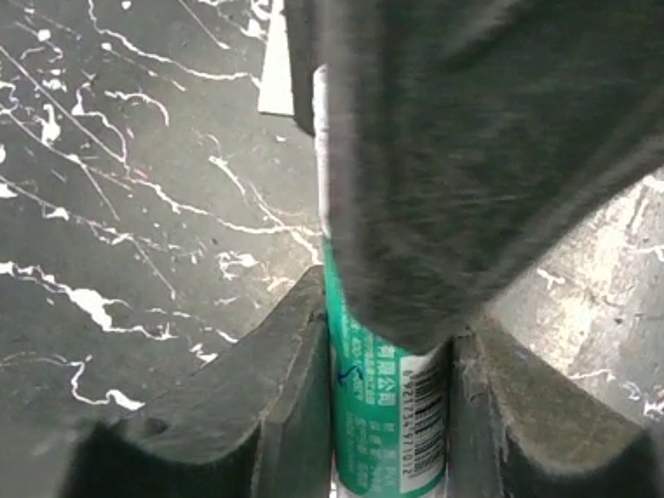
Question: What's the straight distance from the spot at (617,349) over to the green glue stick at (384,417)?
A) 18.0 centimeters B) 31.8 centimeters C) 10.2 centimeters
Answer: B

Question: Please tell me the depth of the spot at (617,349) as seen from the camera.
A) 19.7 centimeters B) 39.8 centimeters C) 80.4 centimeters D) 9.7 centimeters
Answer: B

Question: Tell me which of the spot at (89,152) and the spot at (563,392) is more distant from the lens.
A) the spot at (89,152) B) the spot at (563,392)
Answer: A

